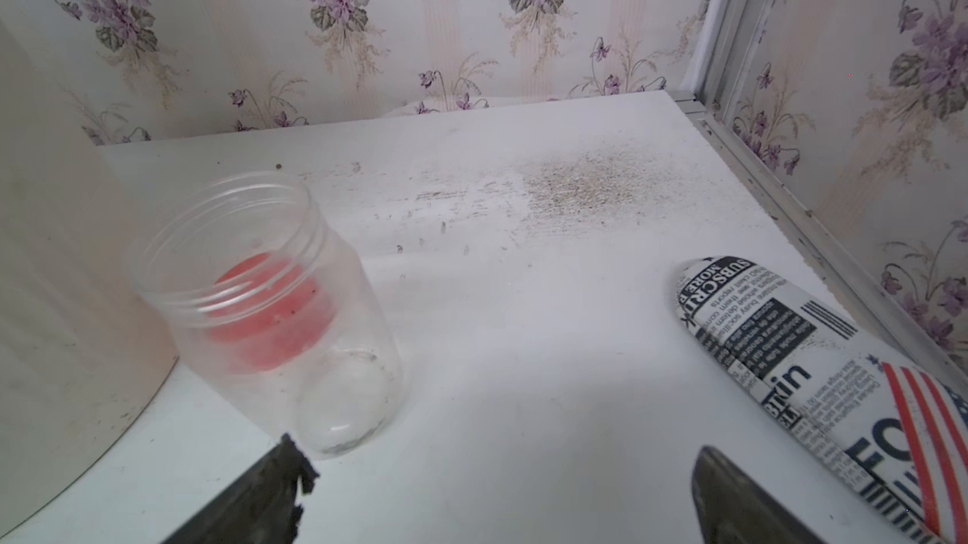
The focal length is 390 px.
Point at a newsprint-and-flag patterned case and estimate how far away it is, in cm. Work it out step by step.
Location: (831, 370)
Endpoints: (821, 462), (909, 360)
Size in the image = sqrt((909 - 821)**2 + (462 - 360)**2) = 135 px
Physical size ~ 6.1 cm
Depth = focal length * physical size / size in the image = 390 * 6.1 / 135 = 17.6 cm
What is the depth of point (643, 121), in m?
0.42
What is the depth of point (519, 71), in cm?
49.7
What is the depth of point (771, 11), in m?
0.39
